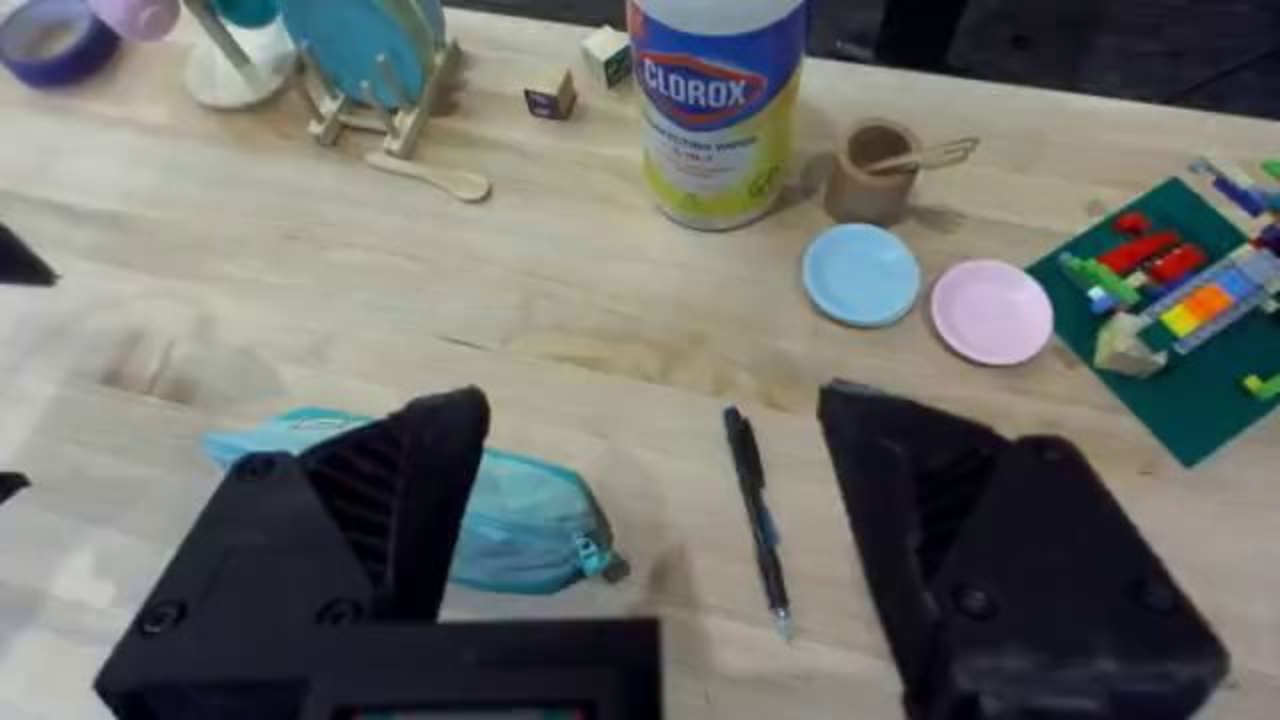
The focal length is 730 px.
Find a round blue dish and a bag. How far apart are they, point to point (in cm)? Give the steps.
Round blue dish: pixel (861, 263), depth ≈ 51.6 cm
Bag: pixel (535, 537), depth ≈ 39.2 cm
Offset across the image ≈ 26.5 cm
Depth offset = 51.6 - 39.2 = 12.4 cm
Straight-line distance = √(offset across the image² + depth offset²) = √(26.5² + 12.4²) = 29.3 cm
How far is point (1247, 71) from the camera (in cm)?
160.9
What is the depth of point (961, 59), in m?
1.680
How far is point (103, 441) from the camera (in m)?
0.514
